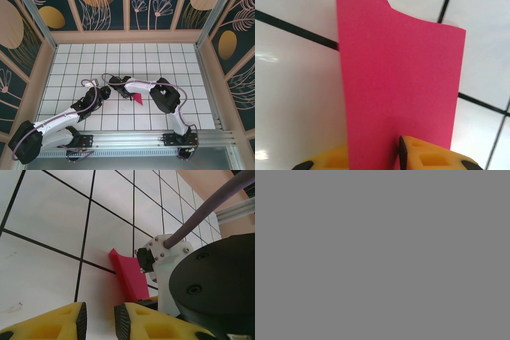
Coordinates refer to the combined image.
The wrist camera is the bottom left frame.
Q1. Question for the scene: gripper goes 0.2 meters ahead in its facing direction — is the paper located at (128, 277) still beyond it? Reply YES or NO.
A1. NO

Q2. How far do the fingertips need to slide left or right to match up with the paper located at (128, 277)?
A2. Roughly 0.037 meters to the right for the paper located at (128, 277).

